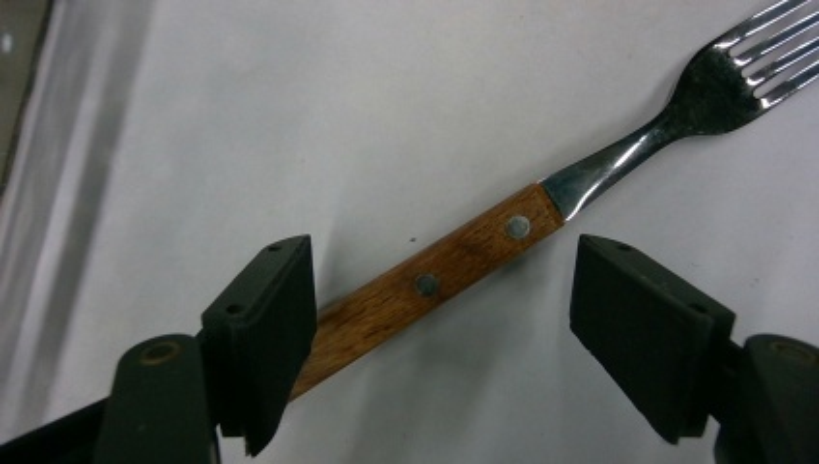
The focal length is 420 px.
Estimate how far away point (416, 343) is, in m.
0.116
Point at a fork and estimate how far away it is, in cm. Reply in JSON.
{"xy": [717, 101], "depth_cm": 11.0}
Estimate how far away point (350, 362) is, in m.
0.108
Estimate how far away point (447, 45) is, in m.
0.113
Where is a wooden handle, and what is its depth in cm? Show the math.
Pixel: (435, 275)
Opposite edges: (400, 265), (428, 309)
Size in pixels = √((428 − 400)² + (309 − 265)²) = 52 px
Physical size ≈ 1.3 cm
Depth = focal length × physical size ÷ size in pixels = 420 × 1.3 ÷ 52 = 10.5 cm
